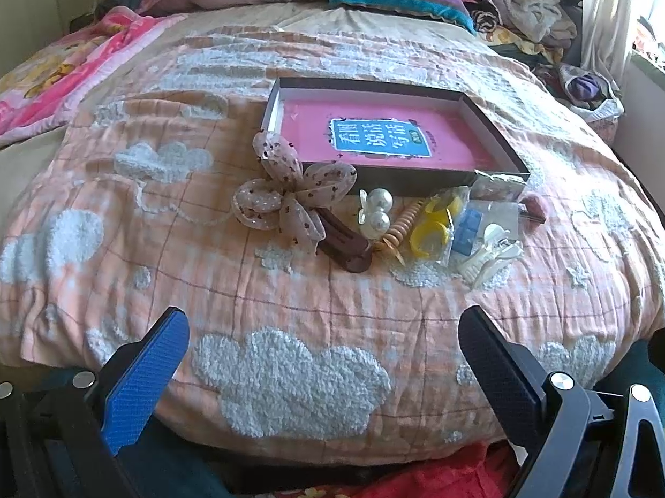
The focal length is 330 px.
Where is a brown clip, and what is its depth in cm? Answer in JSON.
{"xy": [346, 249], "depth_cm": 27.5}
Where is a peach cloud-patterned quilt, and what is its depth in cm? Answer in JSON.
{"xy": [285, 308], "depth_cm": 25.0}
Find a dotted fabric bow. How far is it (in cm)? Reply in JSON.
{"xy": [293, 190], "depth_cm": 28.5}
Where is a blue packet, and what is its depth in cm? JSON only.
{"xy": [468, 229], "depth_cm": 28.5}
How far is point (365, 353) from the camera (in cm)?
23.4
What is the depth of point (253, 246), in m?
0.284
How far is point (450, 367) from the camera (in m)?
0.229
